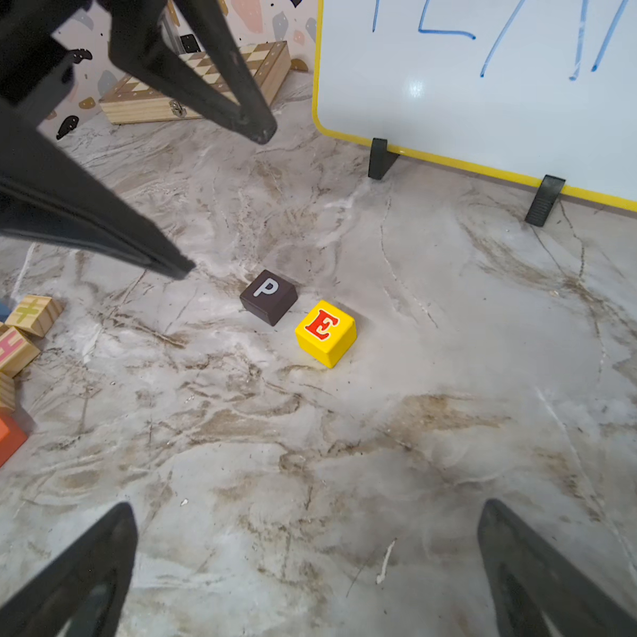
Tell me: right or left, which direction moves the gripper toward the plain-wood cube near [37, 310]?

left

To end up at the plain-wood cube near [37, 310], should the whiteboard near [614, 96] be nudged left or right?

left

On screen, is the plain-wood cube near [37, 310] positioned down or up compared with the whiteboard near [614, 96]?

down

